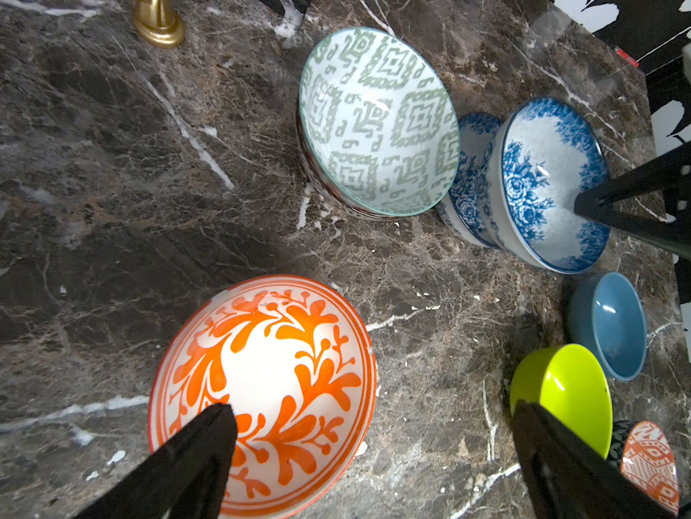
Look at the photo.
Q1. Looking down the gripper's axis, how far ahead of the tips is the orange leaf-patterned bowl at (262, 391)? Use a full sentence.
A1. Moving straight along its axis, the tool tip reaches the level of the orange leaf-patterned bowl at (262, 391) after 6.7 centimeters.

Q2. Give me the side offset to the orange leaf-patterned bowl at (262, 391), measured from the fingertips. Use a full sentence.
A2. The lateral move that lines the hand up with the orange leaf-patterned bowl at (262, 391) is 7.2 centimeters to the left.

